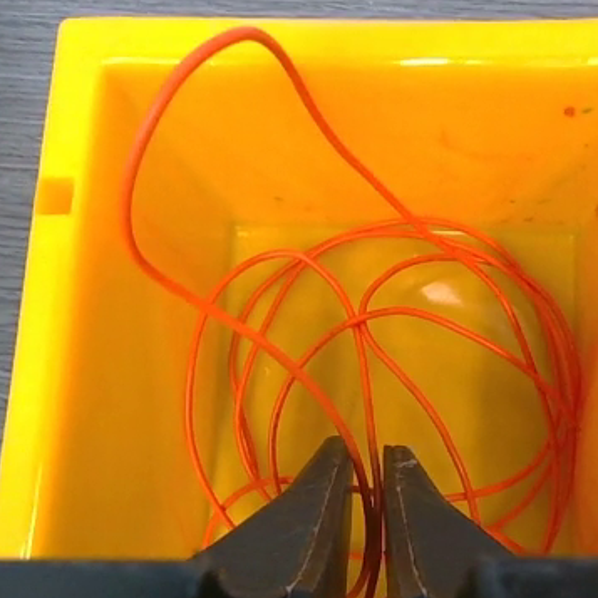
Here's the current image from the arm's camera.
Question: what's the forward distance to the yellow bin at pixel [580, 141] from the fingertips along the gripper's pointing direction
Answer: 3.7 centimetres

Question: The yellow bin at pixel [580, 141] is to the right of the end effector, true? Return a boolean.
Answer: true

